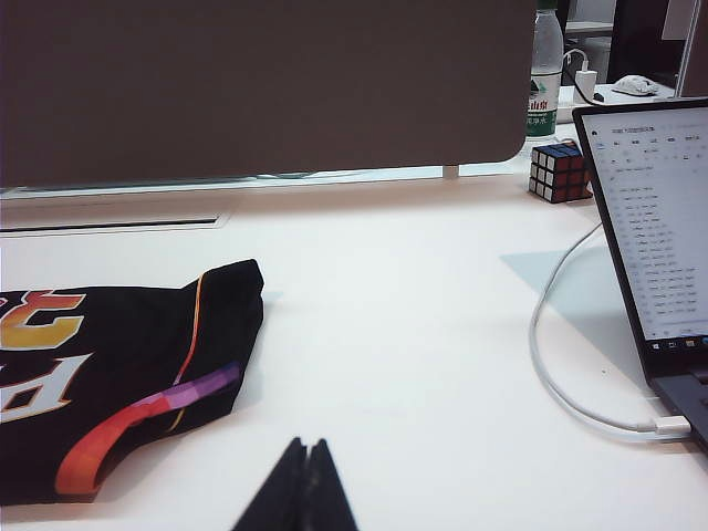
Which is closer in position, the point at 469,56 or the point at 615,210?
the point at 615,210

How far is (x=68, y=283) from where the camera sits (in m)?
0.514

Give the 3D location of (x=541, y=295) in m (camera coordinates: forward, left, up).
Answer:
(0.438, -0.157, -0.028)

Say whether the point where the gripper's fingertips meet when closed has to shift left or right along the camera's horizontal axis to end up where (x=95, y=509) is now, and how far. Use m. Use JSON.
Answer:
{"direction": "left", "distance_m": 0.136}

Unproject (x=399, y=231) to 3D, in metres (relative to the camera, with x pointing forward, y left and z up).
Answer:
(0.582, -0.046, 0.037)

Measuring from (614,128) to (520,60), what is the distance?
1.032ft

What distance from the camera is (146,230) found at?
62.6cm

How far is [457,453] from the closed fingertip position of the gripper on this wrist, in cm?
22.2

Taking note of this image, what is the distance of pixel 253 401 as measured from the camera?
0.345 meters

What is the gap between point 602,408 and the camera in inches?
12.58

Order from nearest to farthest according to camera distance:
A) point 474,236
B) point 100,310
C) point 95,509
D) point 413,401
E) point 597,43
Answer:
point 95,509, point 413,401, point 100,310, point 474,236, point 597,43

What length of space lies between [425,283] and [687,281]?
208 mm

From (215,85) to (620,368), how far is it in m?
0.579

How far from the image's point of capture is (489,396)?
0.335 m

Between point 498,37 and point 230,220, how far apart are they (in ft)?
1.333

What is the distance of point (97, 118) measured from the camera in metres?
0.697

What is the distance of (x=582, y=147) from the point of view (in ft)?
1.227

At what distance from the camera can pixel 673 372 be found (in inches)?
12.79

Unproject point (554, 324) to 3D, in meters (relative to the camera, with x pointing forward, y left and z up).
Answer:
(0.402, -0.155, -0.048)

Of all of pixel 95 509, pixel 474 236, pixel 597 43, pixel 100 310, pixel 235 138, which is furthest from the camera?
pixel 597 43

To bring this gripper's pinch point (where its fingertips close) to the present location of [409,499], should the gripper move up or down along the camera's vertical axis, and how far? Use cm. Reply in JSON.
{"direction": "down", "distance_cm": 8.9}

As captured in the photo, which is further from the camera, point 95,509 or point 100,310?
point 100,310

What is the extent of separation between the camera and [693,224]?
34.2cm

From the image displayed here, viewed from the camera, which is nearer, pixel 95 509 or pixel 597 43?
pixel 95 509

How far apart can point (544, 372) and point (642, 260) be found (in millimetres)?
100

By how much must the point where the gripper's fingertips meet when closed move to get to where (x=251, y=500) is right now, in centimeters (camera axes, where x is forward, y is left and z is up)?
(17.8, 5.0, -9.1)

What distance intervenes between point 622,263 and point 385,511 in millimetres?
224
